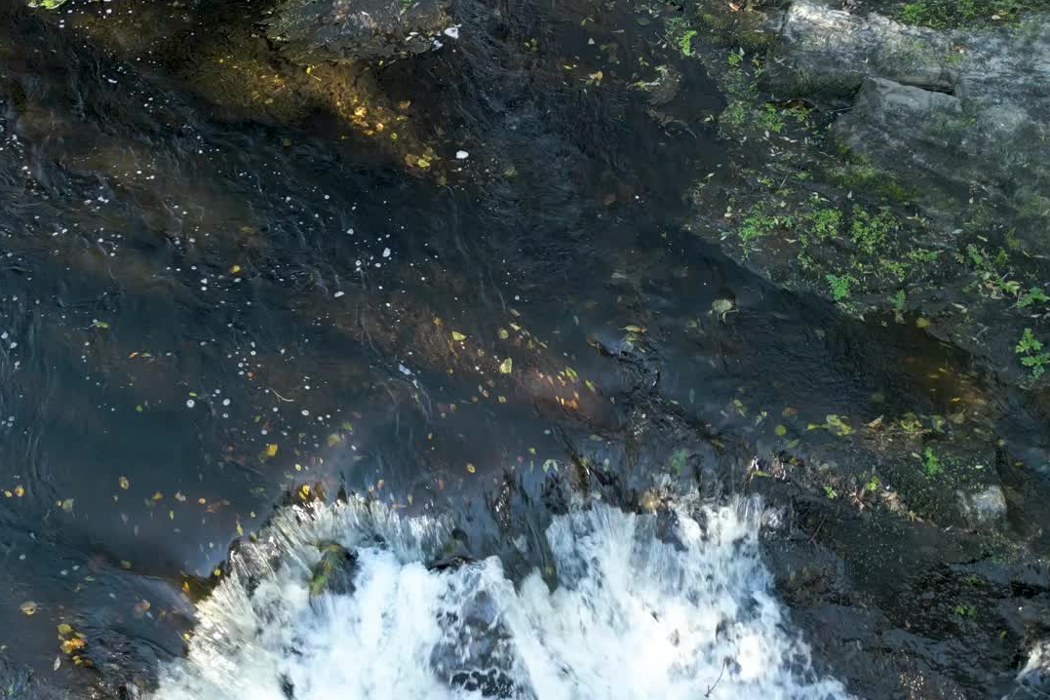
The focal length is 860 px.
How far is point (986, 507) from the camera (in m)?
5.898
